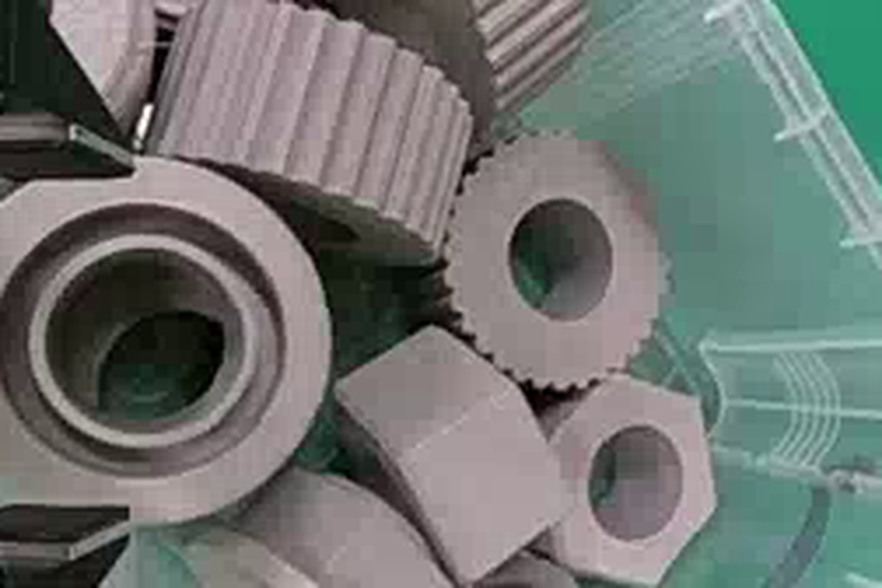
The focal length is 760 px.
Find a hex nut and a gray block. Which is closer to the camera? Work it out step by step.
Hex nut: pixel (631, 523), depth ≈ 34.2 cm
Gray block: pixel (463, 442), depth ≈ 25.3 cm
Depths: 25.3 < 34.2
Closer: gray block
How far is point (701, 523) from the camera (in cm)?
33.6
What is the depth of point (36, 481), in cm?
18.8
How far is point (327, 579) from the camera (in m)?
0.24
